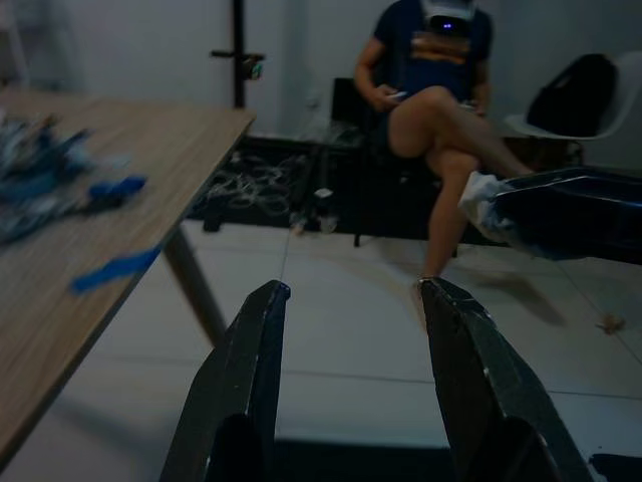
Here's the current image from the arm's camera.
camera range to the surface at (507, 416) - 6 cm
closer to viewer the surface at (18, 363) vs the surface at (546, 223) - the surface at (546, 223)
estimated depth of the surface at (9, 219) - 32 cm
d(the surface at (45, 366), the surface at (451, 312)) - 23 cm
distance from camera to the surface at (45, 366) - 22 cm
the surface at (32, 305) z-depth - 25 cm
